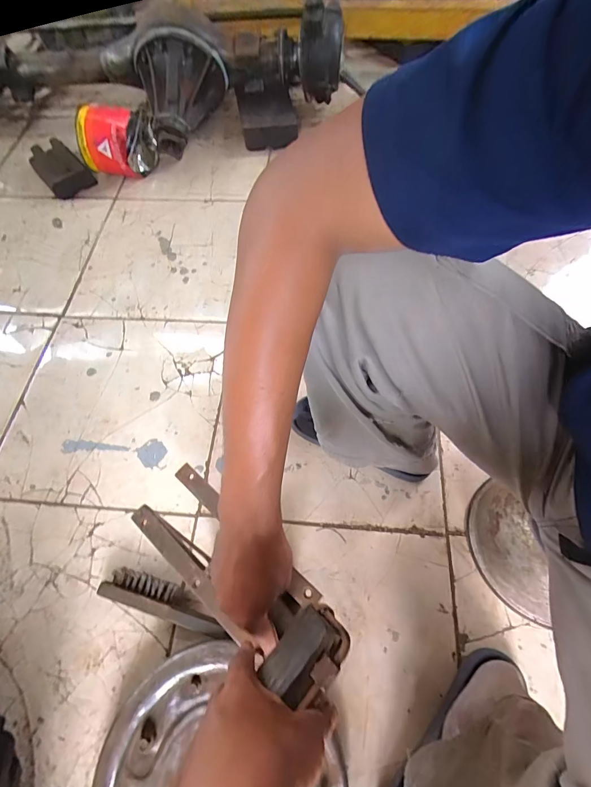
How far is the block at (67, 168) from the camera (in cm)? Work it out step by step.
Opposite edges: (33, 145), (75, 196)
Real size: about 17.8 cm
Size in pixels = sqrt((75 - 33)^2 + (196 - 145)^2) = 66 px
Focal length: about 380 px
Depth = focal length * real size / size in pixels = 380 * 17.8 / 66 = 102.5 cm
